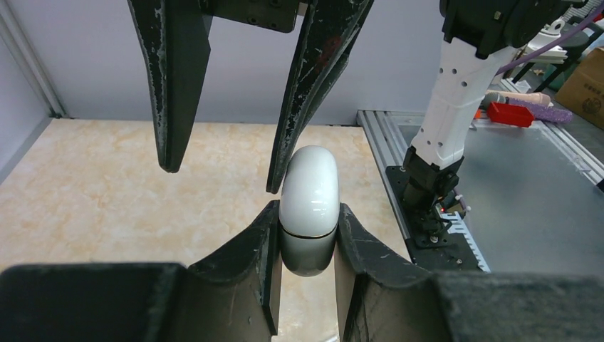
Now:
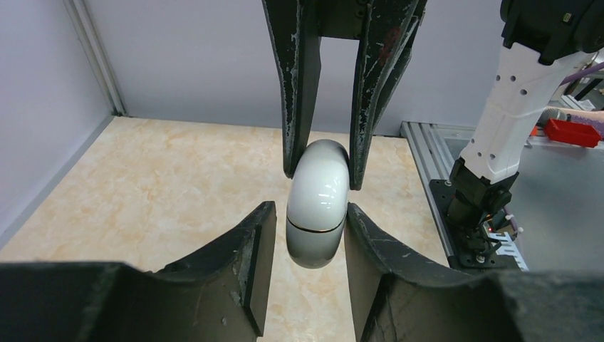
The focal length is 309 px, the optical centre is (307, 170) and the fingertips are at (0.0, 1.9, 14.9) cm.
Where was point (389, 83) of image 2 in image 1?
[323, 88]
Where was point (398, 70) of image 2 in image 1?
[333, 75]
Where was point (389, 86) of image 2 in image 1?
[322, 91]
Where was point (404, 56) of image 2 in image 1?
[341, 62]
